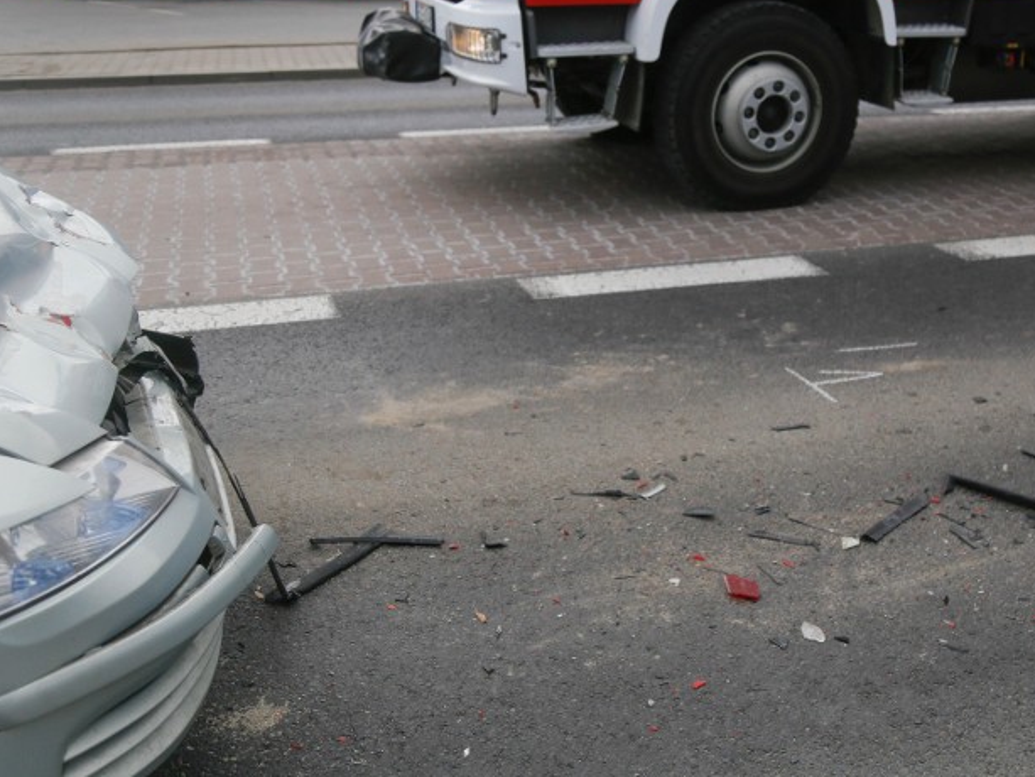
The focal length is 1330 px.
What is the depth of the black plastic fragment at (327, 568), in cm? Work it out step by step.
Edges: (265, 602), (381, 527)
Real size ≈ 39.1 cm
Apparent size = √((381 − 265)² + (602 − 527)²) = 138 px
Depth = focal length × real size / apparent size = 1330 × 39.1 / 138 = 376.8 cm
